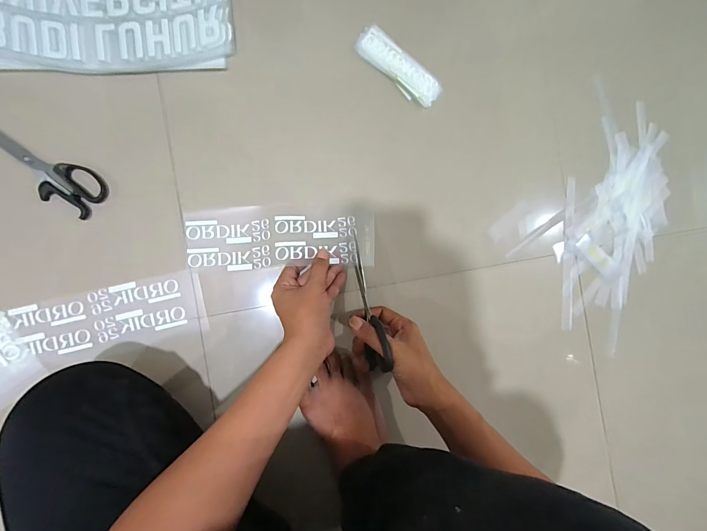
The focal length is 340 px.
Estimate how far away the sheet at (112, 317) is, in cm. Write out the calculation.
Opposite edges: (16, 340), (197, 299)
Physical size across the line of sight ≈ 25.7 cm
Apparent size = √((197 − 16)² + (340 − 299)²) = 186 px
Depth = focal length × physical size ÷ apparent size = 340 × 25.7 ÷ 186 = 47.0 cm
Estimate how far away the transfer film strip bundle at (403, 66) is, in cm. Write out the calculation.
Opposite edges: (360, 33), (435, 100)
Physical size across the line of sight ≈ 15.3 cm
Apparent size = √((435 − 360)² + (100 − 33)²) = 101 px
Depth = focal length × physical size ÷ apparent size = 340 × 15.3 ÷ 101 = 51.5 cm
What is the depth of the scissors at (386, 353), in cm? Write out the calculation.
Opposite edges: (354, 230), (383, 373)
Physical size across the line of sight ≈ 20.4 cm
Apparent size = √((383 − 354)² + (373 − 230)²) = 146 px
Depth = focal length × physical size ÷ apparent size = 340 × 20.4 ÷ 146 = 47.5 cm
